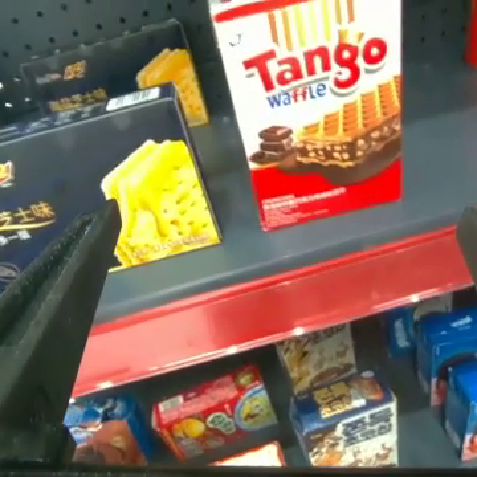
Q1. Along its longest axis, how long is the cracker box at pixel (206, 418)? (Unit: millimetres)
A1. Approximately 151 millimeters.

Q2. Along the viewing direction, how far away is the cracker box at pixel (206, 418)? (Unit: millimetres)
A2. Approximately 588 millimeters.

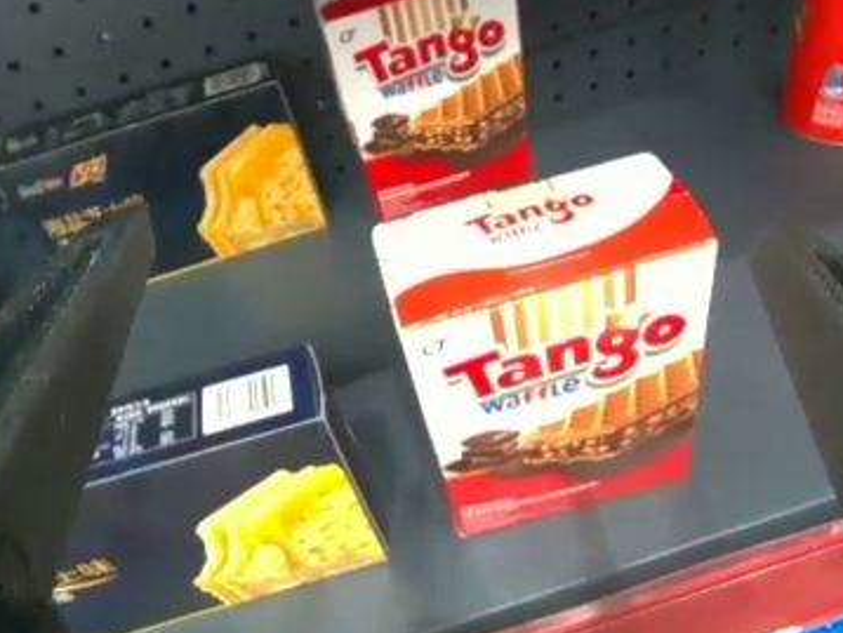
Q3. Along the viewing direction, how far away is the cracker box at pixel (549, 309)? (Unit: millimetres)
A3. Approximately 233 millimeters.

